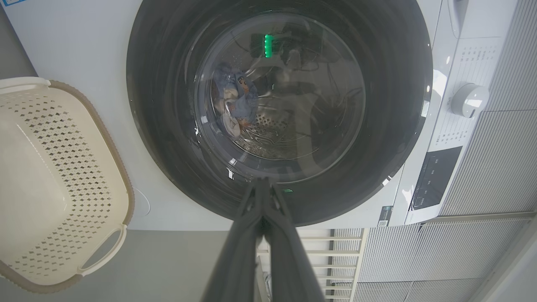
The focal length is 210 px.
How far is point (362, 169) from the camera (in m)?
0.377
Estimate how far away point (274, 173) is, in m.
0.441
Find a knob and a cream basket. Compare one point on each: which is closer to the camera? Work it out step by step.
Knob: pixel (470, 97), depth ≈ 33.2 cm
Cream basket: pixel (68, 199), depth ≈ 42.0 cm
Comparison: 33.2 < 42.0
Closer: knob
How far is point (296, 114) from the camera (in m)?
0.417
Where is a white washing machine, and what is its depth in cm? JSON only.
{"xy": [77, 35], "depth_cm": 31.5}
